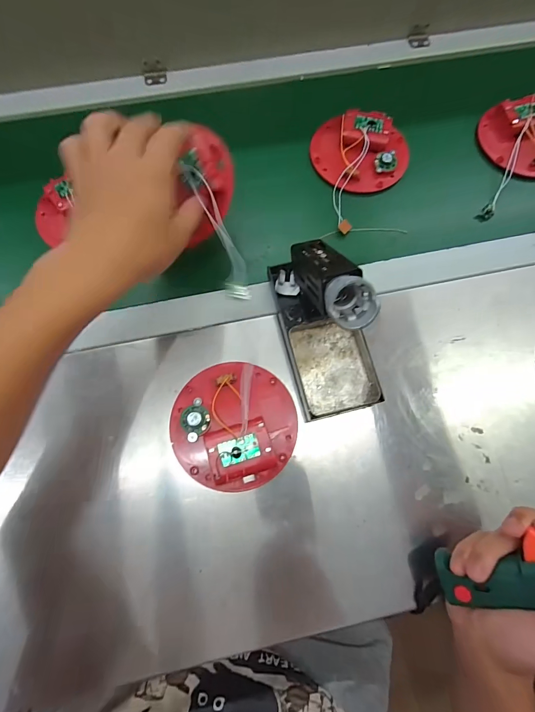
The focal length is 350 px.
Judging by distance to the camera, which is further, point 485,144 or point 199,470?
point 485,144

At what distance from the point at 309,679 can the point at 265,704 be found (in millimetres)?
50

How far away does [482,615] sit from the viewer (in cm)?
26.2

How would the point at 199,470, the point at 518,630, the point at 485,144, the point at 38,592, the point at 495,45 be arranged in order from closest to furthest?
the point at 518,630 → the point at 199,470 → the point at 38,592 → the point at 485,144 → the point at 495,45

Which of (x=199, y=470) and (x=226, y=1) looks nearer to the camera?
(x=199, y=470)

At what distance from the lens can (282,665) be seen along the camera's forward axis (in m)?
0.37

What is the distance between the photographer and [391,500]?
565 millimetres

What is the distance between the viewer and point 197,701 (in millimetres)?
348

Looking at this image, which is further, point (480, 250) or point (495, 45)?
point (495, 45)

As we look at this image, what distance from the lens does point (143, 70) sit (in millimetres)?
482

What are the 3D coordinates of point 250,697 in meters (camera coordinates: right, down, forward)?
(-0.017, 0.343, 0.348)

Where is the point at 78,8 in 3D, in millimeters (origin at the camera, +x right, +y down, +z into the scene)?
(-229, -422, 421)

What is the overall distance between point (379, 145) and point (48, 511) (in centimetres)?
58.9

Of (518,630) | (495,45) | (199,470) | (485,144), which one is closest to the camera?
(518,630)

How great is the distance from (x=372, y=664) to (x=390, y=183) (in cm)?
56.5

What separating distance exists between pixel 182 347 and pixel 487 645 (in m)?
0.41

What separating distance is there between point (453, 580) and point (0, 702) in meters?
0.42

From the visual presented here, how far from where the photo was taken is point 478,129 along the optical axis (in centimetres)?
46.7

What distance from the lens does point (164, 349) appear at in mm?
456

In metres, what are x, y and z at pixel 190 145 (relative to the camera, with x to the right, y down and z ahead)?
(-0.072, -0.197, 0.324)

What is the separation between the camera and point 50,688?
0.36 m

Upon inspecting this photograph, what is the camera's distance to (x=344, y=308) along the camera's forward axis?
26.6cm

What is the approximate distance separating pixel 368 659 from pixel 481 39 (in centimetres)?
84.4
